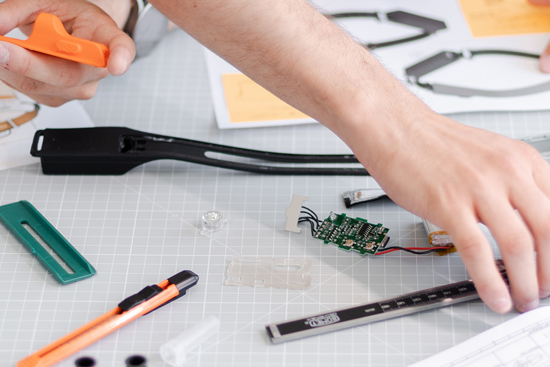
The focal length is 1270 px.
**Find the depth of the black plastic headband part at (x=166, y=148).**
around 87.1cm

**Let me know the depth of the point at (x=324, y=362).**
around 74.5cm

**With the point at (x=442, y=303) as zero, what's the depth of the point at (x=426, y=27)?**
around 23.1cm

**What's the depth to the orange utility knife at (x=107, y=323)?**
around 75.8cm

**Report the depth value at the point at (x=389, y=335).**
around 76.2cm

**Compute the norm of the vector from the black plastic headband part at (x=166, y=148) to the point at (x=389, y=335).**
around 21.4cm

**What's the spatial distance between the point at (x=442, y=303) and the orange utility knife at (x=107, y=323)?**
around 20.3cm

